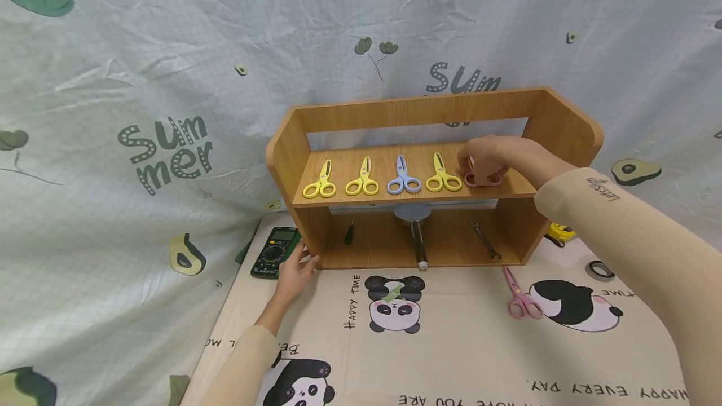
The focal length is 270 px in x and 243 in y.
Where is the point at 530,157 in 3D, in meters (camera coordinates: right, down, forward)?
(0.201, -0.062, 0.325)

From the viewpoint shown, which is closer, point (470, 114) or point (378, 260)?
point (470, 114)

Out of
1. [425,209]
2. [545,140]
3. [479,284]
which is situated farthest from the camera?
[425,209]

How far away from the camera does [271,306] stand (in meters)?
0.506

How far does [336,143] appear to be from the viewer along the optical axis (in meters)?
0.628

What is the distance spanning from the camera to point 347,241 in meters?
0.720

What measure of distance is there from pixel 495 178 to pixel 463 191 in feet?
0.207

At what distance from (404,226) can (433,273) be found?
5.95 inches

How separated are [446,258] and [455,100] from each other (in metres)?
0.396

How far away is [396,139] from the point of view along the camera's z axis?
644mm

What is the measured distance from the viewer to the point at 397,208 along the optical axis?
0.771 meters

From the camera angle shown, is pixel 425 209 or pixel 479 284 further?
pixel 425 209

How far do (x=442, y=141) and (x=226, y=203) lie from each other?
0.524m

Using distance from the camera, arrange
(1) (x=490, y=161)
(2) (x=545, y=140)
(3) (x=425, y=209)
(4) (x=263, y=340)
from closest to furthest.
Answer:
1. (1) (x=490, y=161)
2. (4) (x=263, y=340)
3. (2) (x=545, y=140)
4. (3) (x=425, y=209)

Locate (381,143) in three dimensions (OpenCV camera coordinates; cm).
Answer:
(4.2, -16.2, 65.4)

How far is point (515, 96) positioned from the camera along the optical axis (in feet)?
1.723

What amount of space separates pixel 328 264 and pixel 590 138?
1.889ft

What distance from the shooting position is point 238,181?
604mm

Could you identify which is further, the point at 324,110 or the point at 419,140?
the point at 419,140

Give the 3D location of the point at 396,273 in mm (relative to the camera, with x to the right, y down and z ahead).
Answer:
(78, 186, 650)

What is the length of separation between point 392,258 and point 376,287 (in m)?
0.086

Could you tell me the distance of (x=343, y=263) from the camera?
677 millimetres

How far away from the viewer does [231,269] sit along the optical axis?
665 millimetres
